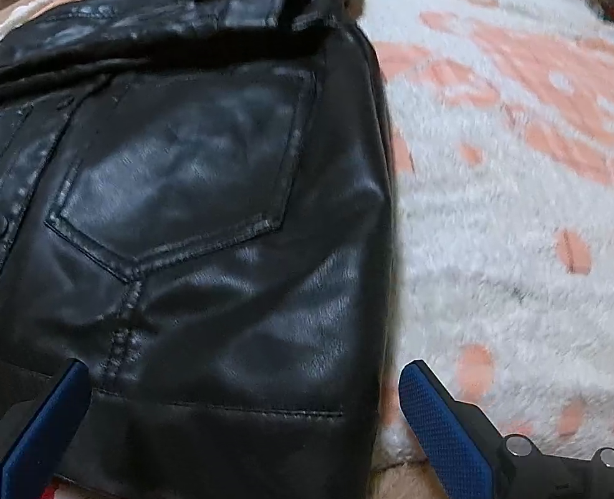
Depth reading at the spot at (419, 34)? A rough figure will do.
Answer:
27 cm
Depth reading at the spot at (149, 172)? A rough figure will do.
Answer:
18 cm
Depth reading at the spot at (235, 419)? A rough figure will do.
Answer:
11 cm
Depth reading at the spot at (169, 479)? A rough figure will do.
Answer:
10 cm
